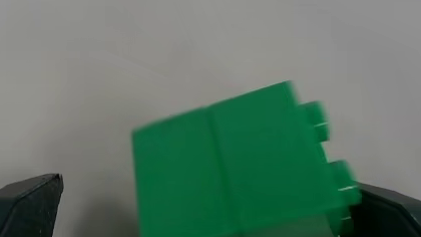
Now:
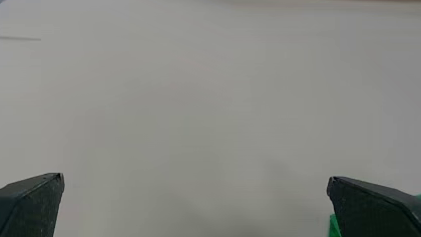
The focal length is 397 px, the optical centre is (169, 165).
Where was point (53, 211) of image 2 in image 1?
on the gripper
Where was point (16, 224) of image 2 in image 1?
on the gripper
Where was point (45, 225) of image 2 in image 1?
on the gripper
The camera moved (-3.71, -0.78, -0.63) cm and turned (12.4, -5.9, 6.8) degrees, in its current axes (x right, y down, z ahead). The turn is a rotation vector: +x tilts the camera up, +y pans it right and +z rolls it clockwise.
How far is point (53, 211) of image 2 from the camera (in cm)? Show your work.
In image 1: it moves with the camera, so can't triangulate
Depth by eye ≈ 9.7 cm
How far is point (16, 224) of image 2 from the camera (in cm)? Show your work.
In image 1: it moves with the camera, so can't triangulate
Depth by eye ≈ 7.1 cm
